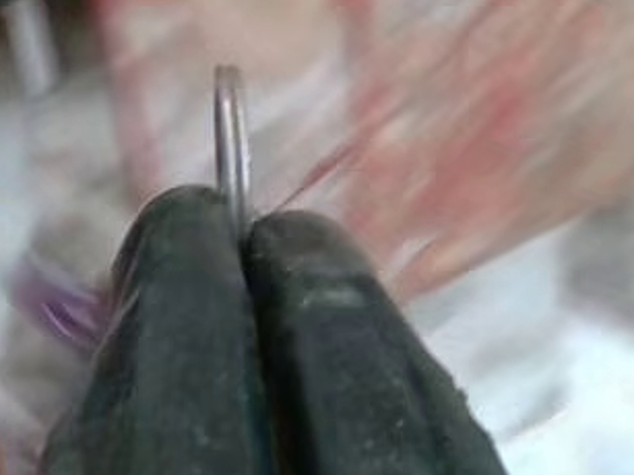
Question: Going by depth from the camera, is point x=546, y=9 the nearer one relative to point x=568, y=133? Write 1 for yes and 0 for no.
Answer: 1

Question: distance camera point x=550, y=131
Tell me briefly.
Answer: The camera sees point x=550, y=131 at a depth of 66.2 cm.

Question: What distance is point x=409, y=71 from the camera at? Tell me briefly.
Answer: Judging by eye, point x=409, y=71 is 52.5 cm from the camera.

